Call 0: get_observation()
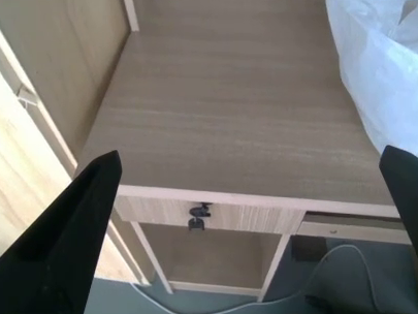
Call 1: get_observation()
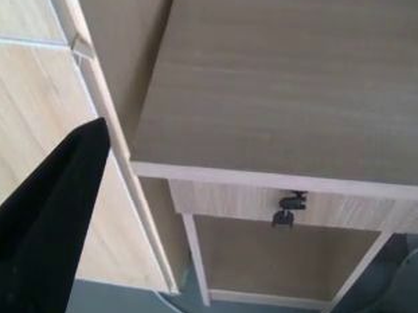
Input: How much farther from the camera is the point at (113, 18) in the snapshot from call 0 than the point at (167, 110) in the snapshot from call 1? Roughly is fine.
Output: 11 cm
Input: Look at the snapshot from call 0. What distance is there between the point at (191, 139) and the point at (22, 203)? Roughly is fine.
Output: 37 cm
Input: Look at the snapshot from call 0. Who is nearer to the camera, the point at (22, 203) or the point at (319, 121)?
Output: the point at (319, 121)
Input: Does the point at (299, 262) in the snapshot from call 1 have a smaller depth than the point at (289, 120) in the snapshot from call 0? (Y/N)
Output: N
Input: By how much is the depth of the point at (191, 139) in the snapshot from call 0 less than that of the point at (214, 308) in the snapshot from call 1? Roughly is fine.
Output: 57 cm
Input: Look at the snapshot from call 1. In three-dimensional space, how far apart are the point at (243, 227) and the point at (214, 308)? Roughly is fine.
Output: 21 cm
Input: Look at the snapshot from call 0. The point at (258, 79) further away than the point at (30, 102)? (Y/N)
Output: Y
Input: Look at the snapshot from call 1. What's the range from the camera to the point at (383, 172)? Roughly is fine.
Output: 43 cm
